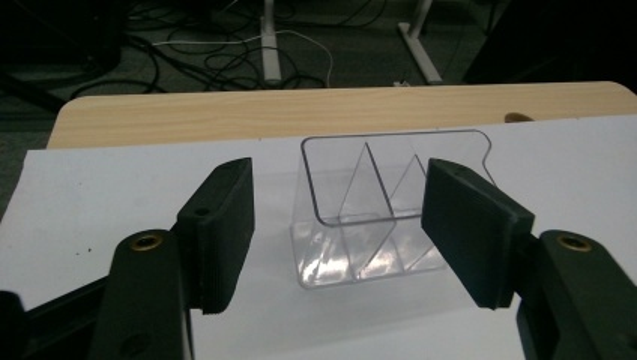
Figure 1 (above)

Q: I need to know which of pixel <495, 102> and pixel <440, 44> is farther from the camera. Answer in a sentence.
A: Pixel <440, 44> is more distant.
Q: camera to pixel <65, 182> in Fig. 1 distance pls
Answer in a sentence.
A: Pixel <65, 182> in Fig. 1 sits about 0.271 m away.
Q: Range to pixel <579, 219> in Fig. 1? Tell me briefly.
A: Looks like 0.321 m.
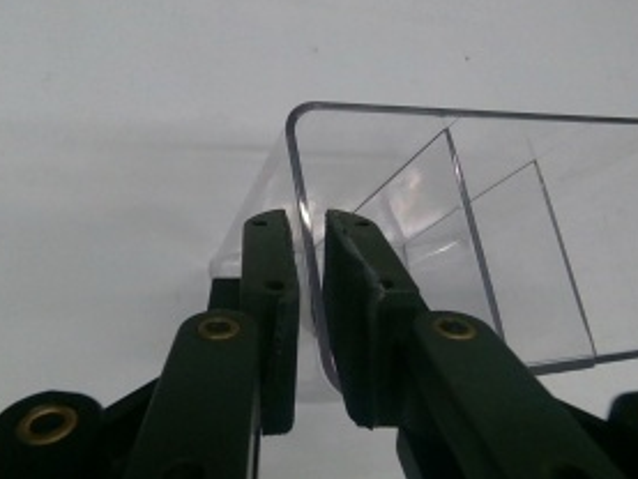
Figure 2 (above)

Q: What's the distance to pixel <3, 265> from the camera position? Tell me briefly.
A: 0.166 m, roughly.
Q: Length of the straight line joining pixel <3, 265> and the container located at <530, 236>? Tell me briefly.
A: Roughly 0.181 m in a straight line.
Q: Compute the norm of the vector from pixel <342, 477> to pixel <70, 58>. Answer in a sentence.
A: It's about 0.199 m.
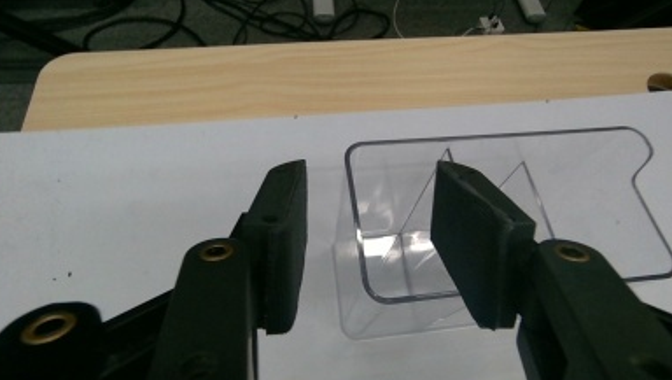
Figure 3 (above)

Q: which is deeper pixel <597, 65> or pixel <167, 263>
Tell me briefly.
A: Farther: pixel <597, 65>
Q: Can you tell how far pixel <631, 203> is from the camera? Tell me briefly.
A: Approximately 0.161 m.
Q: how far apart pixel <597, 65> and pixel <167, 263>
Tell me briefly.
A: Best guess: 0.397 m.
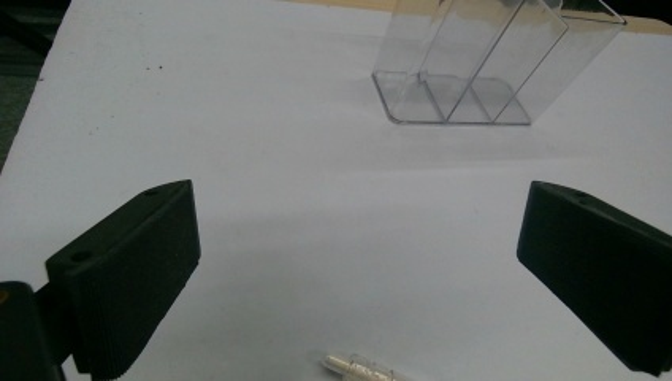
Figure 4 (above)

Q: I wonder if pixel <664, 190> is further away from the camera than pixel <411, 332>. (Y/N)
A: Y.
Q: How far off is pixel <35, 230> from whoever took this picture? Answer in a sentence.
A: It's 0.152 m away.
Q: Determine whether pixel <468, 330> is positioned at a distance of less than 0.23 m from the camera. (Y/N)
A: Y.
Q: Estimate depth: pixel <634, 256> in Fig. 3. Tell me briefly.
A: About 0.157 m.
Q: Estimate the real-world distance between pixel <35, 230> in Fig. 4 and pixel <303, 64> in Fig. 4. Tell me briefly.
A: roughly 0.194 m
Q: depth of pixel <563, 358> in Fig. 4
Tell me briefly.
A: 0.171 m or so.
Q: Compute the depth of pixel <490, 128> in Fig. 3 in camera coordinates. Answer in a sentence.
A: It's 0.281 m away.
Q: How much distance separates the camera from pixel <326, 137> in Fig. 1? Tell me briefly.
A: 0.197 m.
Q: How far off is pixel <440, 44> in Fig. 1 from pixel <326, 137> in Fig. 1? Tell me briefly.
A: Approximately 1.745 m.
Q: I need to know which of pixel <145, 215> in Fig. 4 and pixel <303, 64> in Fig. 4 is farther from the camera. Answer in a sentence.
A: Pixel <303, 64> in Fig. 4 sits farther back.
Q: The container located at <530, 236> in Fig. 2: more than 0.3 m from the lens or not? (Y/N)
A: N.
